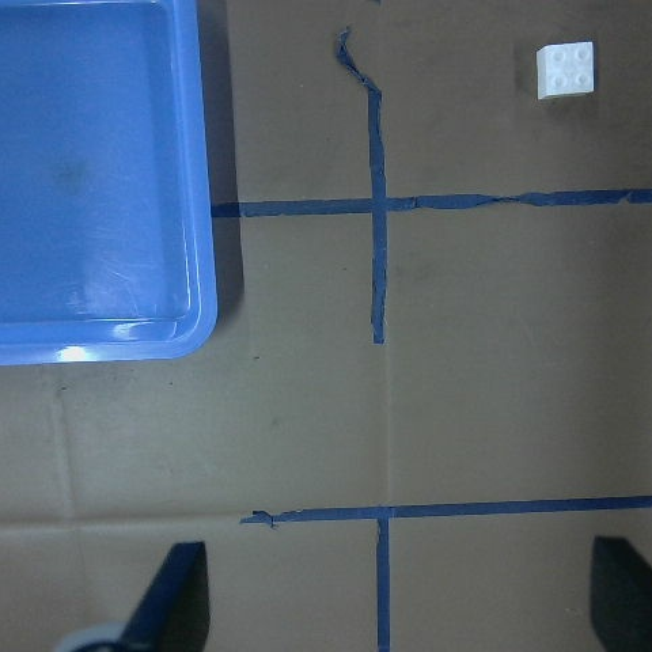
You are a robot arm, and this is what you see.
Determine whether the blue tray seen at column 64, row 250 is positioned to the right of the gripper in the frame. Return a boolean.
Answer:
false
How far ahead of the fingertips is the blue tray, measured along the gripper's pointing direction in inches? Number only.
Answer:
12
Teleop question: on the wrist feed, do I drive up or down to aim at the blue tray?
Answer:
up
